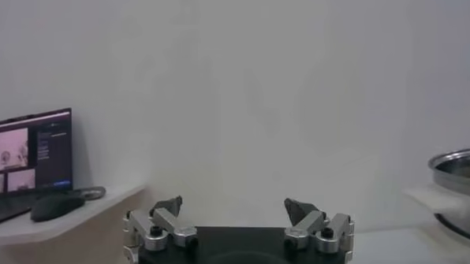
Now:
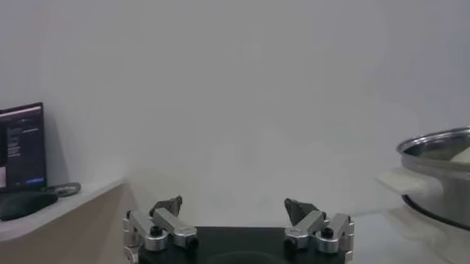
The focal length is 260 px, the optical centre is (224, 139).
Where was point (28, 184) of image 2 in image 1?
[55, 186]
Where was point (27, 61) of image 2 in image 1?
[57, 69]
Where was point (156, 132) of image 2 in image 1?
[178, 139]
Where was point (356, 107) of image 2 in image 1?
[381, 118]
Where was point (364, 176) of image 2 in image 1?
[389, 188]
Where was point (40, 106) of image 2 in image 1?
[69, 112]
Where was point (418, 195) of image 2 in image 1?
[453, 214]
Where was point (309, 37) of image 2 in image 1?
[333, 47]
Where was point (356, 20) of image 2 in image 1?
[382, 31]
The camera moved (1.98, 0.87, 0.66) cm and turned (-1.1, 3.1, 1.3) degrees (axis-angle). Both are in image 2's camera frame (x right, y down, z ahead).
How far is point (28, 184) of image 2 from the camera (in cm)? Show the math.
Match in image 1: (55, 186)
Lens distortion: small
Without the rotation = (55, 186) rotated by (1.1, -3.1, -1.3) degrees = (36, 187)
Parallax in x = 36 − 28 = 8 px, too small to triangulate
Estimated depth ≈ 73.6 cm
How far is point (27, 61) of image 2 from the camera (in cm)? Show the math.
Match in image 1: (57, 69)
Lens distortion: small
Without the rotation = (57, 69) rotated by (1.1, -3.1, -1.3) degrees = (34, 65)
Parallax in x = 34 − 27 = 7 px, too small to triangulate
Estimated depth ≈ 78.7 cm
